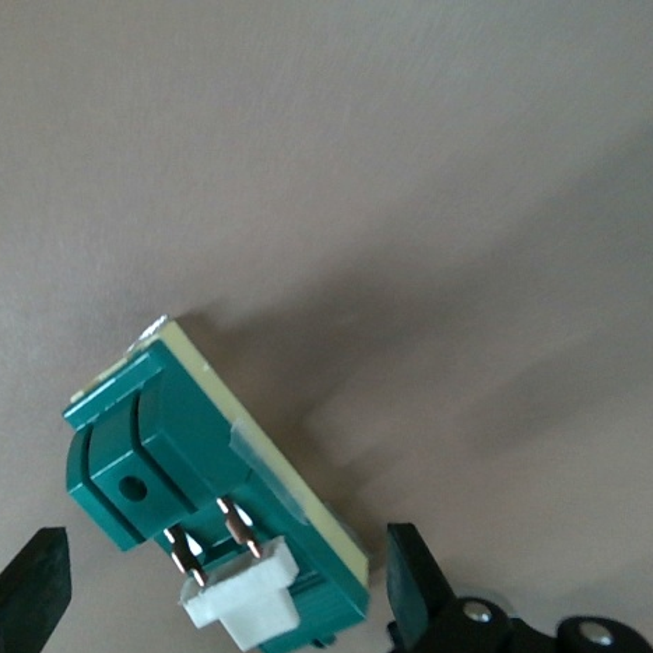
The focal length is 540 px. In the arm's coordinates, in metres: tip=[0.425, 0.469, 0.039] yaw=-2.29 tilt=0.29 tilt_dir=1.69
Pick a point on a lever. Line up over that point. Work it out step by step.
Lever: pixel (241, 601)
Going straight down, the gripper lands at: (230, 532)
Gap right in the image: about 0.004 m
Gap up in the image: about -0.020 m
Image right, in the arm's axes = (cos(yaw), sin(yaw)) = (cos(-2.29), sin(-2.29)) = (-0.659, -0.752)
Image up, in the arm's axes = (-sin(yaw), cos(yaw)) = (0.752, -0.659)
Move = gap right * image right + gap up * image up = 0.004 * (-0.659, -0.752) + (-0.020) * (0.752, -0.659) = (-0.018, 0.010) m
Goal = tip + move = (0.425, 0.469) + (-0.018, 0.010) = (0.407, 0.479) m
Distance to move = sqrt((-0.018)^2 + 0.010^2) = 0.021 m
Lined up before the move (within 0.02 m)? 0.021 >= 0.02, so no
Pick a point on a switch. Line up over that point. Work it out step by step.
Switch: pixel (181, 443)
Going straight down, the gripper lands at: (230, 532)
Gap right in the image: about -0.012 m
Gap up in the image: about 0.032 m
Image right, in the arm's axes = (cos(yaw), sin(yaw)) = (cos(-2.29), sin(-2.29)) = (-0.659, -0.752)
Image up, in the arm's axes = (-sin(yaw), cos(yaw)) = (0.752, -0.659)
Move = gap right * image right + gap up * image up = -0.012 * (-0.659, -0.752) + 0.032 * (0.752, -0.659) = (0.032, -0.012) m
Goal = tip + move = (0.425, 0.469) + (0.032, -0.012) = (0.457, 0.457) m
Distance to move = sqrt(0.032^2 + (-0.012)^2) = 0.034 m
Lined up before the move (within 0.02 m)? 0.034 >= 0.02, so no
